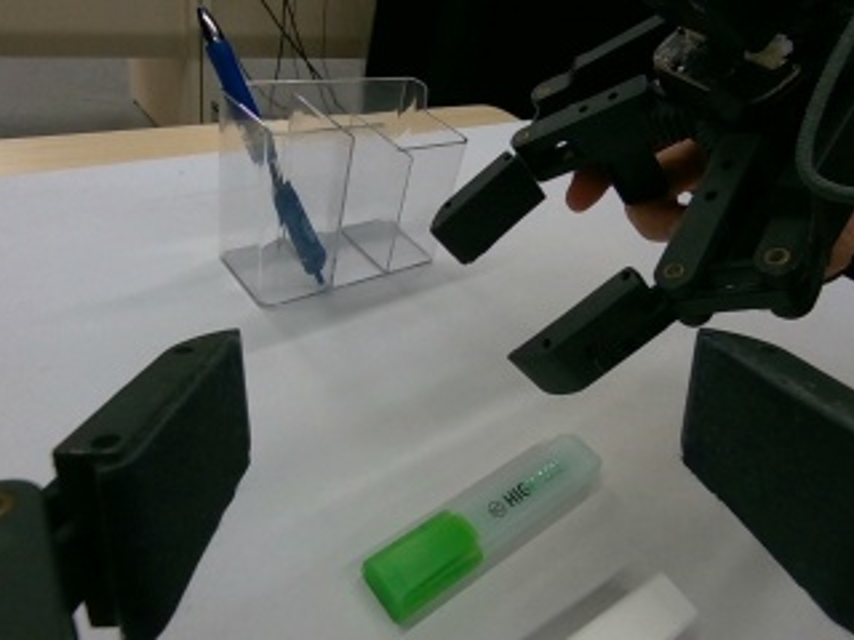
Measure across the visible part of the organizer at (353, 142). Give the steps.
Physical size ≈ 11.5 cm
Opposite edges: (342, 81), (342, 284)
Apparent size = 284 − 81 = 203 px
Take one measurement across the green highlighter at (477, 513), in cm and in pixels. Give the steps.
Physical size ≈ 2.9 cm
Opposite edges: (462, 491), (505, 552)
Apparent size = √((505 − 462)² + (552 − 491)²) = 75 px
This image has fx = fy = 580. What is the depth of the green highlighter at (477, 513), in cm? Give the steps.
Distance from the camera = focal length × physical size / apparent size = 580 × 2.9 / 75 = 22.4 cm
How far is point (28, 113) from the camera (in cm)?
189.4
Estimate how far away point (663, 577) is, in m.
0.22
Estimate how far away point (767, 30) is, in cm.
14.6
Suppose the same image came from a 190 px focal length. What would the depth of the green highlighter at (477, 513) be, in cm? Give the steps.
Distance from the camera = focal length × physical size / apparent size = 190 × 2.9 / 75 = 7.3 cm
